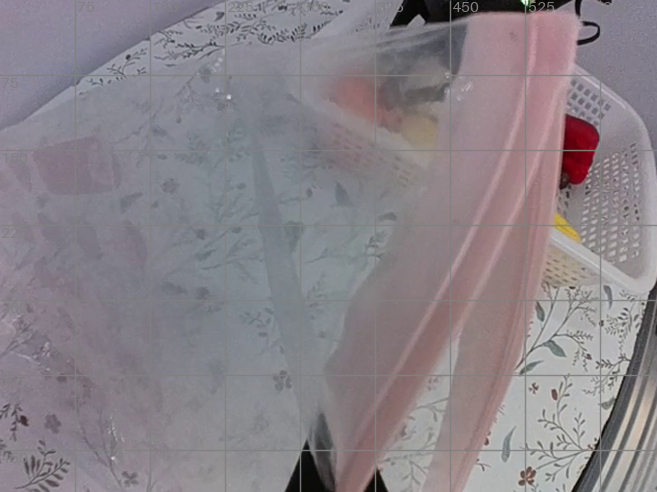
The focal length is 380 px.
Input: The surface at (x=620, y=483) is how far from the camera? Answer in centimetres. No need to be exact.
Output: 25
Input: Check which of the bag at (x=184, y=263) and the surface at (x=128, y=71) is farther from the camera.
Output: surface at (x=128, y=71)
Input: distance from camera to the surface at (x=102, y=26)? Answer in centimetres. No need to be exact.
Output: 36
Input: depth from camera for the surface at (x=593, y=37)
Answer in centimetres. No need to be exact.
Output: 40
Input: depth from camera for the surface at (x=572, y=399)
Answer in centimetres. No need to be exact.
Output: 29
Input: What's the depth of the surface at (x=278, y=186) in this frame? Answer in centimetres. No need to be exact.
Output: 33
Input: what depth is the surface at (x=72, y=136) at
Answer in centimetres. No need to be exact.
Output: 33
